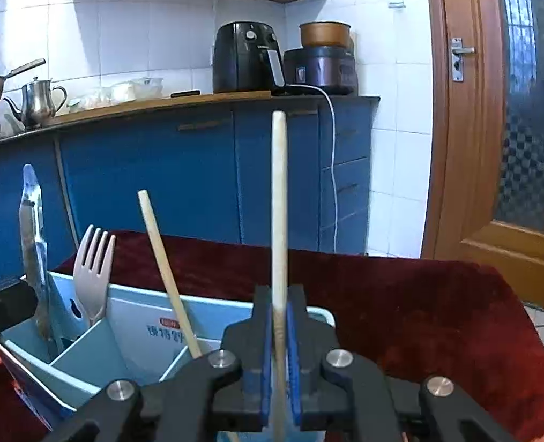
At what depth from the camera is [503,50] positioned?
2.887 ft

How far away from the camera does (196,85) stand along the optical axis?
1301 mm

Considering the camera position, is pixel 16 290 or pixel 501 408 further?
pixel 501 408

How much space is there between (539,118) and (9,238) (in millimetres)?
1625

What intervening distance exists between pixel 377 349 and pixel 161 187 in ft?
2.143

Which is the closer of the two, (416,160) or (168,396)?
(168,396)

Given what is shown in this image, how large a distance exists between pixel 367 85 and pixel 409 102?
0.217 m

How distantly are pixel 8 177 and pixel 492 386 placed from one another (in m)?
0.788

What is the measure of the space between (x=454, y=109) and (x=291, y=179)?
2.387ft

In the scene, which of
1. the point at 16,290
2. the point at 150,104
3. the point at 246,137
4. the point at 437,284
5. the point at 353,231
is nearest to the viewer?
the point at 16,290

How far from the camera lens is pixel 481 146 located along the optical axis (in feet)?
3.545

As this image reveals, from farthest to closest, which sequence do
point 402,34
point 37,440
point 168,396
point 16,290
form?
1. point 402,34
2. point 37,440
3. point 16,290
4. point 168,396

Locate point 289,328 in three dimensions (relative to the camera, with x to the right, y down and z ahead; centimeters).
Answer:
(0.5, 3.4, 9.9)

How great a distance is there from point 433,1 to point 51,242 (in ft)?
4.981

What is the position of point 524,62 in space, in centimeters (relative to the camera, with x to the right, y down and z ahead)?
(93.4, -57.8, 83.8)

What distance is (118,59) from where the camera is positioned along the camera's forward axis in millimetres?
1028

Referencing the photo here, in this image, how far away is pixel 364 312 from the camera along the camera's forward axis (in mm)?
301

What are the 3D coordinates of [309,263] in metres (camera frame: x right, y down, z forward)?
(0.046, 0.052, 0.397)

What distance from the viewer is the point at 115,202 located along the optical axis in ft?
2.258

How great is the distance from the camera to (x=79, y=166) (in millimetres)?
606

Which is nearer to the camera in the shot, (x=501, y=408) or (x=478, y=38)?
(x=501, y=408)

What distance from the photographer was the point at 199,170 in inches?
32.80

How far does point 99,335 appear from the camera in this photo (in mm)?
160
